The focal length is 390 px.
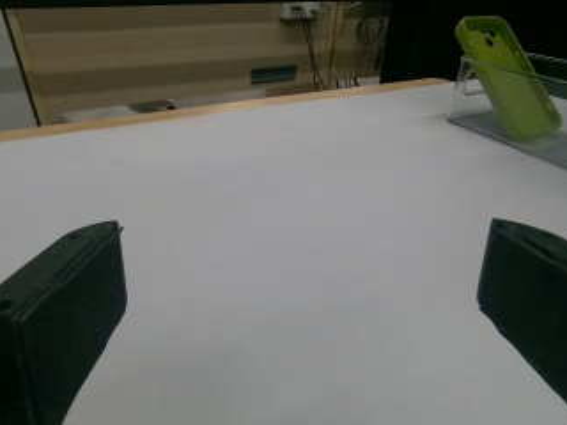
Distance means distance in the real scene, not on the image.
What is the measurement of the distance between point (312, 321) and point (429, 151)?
10.21 inches

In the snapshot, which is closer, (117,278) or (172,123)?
(117,278)

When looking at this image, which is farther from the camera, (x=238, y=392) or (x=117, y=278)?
(x=238, y=392)

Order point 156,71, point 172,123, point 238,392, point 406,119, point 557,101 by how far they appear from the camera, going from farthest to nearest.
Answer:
point 156,71
point 406,119
point 172,123
point 557,101
point 238,392

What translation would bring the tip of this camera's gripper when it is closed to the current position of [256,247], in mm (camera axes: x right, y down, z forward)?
(-20, 15, 134)

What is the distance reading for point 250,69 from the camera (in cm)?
154.9

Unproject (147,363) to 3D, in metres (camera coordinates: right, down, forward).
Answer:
(-0.062, 0.069, 0.171)

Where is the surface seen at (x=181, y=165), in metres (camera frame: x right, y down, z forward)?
(-0.092, -0.042, 0.342)

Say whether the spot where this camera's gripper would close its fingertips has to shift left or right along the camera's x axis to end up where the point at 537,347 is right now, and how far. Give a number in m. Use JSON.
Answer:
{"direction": "right", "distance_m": 0.050}

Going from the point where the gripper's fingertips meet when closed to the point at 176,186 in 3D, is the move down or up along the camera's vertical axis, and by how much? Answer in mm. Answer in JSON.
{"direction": "up", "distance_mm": 29}

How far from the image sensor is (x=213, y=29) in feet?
4.578

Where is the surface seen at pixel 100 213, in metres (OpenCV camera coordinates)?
(-0.133, 0.001, 0.271)

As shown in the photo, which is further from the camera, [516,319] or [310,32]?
[310,32]

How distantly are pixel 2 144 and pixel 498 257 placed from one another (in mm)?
433

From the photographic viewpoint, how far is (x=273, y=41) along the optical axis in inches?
60.34

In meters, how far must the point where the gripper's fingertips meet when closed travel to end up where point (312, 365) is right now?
0.089

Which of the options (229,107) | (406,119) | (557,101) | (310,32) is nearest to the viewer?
(557,101)

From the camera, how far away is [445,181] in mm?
338

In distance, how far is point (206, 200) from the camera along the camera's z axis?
0.292 meters

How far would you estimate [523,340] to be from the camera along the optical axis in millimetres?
86

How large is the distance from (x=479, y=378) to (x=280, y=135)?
0.297 meters

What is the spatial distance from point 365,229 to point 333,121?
0.218m

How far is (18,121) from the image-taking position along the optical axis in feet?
3.990

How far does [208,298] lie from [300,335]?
0.054m

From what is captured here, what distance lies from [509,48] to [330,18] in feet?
4.224

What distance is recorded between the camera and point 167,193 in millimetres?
300

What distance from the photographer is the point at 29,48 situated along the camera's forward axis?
115.6cm
